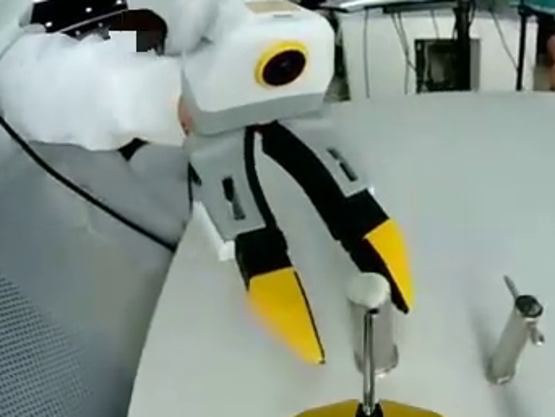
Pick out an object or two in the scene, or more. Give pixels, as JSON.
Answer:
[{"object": "cotter pin", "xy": [367, 370]}, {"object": "mesh chair", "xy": [5, 406]}]

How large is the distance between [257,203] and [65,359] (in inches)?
7.42

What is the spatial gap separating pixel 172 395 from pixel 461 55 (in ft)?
2.948

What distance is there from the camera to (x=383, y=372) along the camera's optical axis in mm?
169

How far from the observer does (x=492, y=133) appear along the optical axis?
359 millimetres

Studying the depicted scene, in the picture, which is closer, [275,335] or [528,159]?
[275,335]

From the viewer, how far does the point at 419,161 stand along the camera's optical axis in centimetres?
33.8

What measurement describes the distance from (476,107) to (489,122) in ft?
0.196

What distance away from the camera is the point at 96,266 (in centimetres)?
26.1

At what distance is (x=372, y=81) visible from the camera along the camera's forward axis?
1932mm

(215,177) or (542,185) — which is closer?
(215,177)

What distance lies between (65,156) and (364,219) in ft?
0.849

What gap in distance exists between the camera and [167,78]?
8.27 inches

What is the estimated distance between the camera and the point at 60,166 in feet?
0.850

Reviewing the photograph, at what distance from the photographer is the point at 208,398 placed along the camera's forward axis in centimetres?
18.4

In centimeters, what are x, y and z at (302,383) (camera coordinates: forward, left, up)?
(17.8, -1.1, -9.9)

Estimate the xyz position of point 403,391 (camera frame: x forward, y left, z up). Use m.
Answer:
(0.156, -0.064, -0.097)
